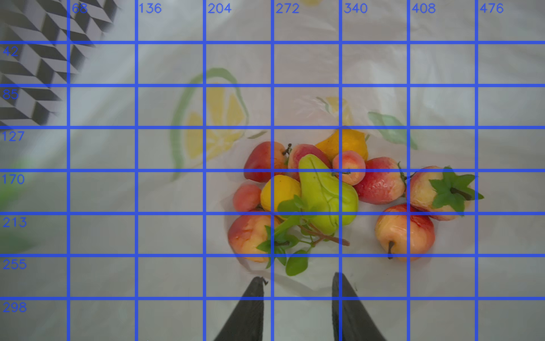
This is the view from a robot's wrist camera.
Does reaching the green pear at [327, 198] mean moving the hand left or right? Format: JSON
{"estimate": "right"}
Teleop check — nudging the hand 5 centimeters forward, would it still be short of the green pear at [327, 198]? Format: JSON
{"estimate": true}
